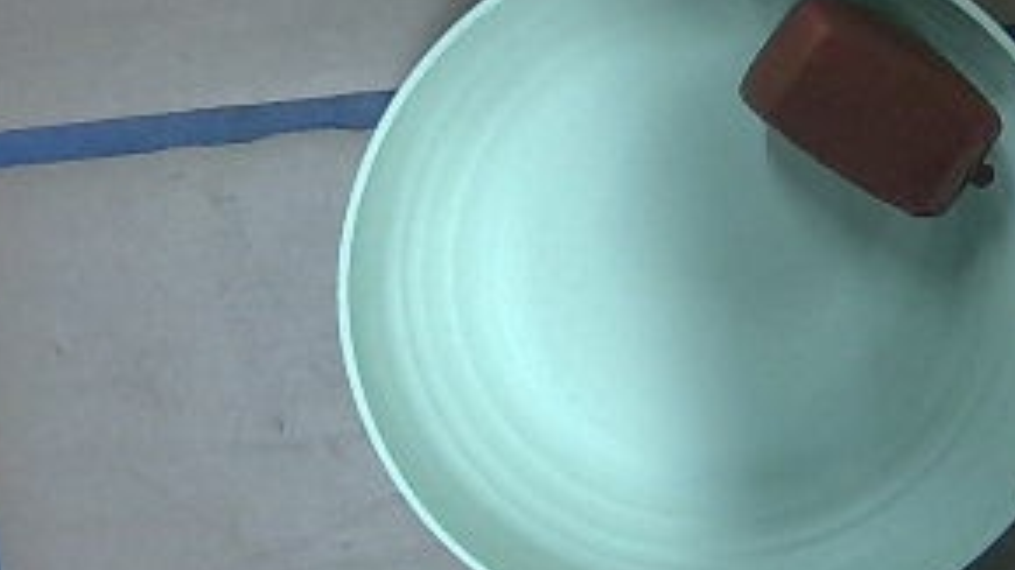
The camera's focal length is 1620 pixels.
(1) How much length does the bun have, in centimeters? Roughly is fine.
Solution: The actual length of the bun is close to 7 centimetres.
(2) What is the distance between the camera and the bun, in centimeters? Roughly is fine.
Solution: The image puts the bun at a depth of 39 centimetres.
(3) How wide is the bun where the fingers would close on it, in centimeters? Roughly is fine.
Solution: The bun is approximately 4 centimetres in width.
